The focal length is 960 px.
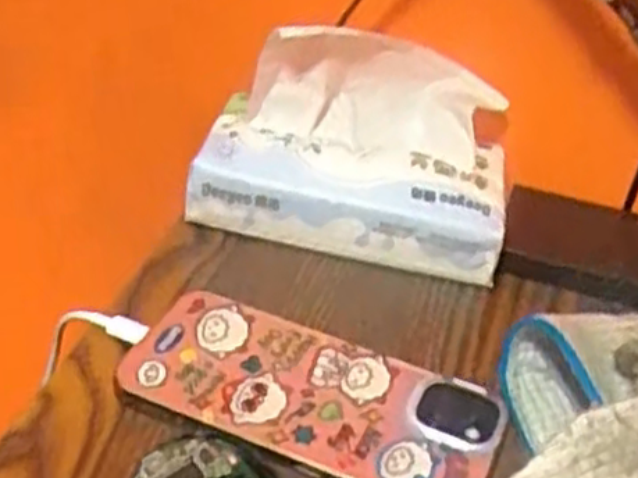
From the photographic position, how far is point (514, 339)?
1.254 ft

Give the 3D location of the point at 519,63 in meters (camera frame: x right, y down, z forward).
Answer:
(0.096, -0.084, 0.470)

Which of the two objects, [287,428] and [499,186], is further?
[499,186]

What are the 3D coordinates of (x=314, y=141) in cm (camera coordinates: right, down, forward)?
(-0.2, -4.6, 45.3)

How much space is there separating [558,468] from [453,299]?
15.0cm

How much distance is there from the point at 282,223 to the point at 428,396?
118 millimetres

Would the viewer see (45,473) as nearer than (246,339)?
Yes

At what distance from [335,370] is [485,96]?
15.7cm

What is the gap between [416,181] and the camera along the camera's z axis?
445 mm

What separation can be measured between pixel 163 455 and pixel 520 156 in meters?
0.27

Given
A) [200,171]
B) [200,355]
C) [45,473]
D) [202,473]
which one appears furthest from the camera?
[200,171]

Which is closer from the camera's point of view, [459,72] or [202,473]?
[202,473]

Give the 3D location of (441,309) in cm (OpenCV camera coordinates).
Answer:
(5.5, 3.2, 44.0)

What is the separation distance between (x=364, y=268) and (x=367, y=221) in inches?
1.04

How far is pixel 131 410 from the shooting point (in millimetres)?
362

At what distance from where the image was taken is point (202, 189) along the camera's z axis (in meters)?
0.44

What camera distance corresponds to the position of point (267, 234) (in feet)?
1.51

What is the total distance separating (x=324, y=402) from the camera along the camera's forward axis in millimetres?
367

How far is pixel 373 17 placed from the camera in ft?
1.55

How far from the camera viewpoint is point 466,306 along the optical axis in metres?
0.45

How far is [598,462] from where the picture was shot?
305 mm

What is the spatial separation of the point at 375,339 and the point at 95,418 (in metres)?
0.13

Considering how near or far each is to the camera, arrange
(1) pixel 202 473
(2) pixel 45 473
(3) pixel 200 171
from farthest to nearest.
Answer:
(3) pixel 200 171 > (2) pixel 45 473 > (1) pixel 202 473
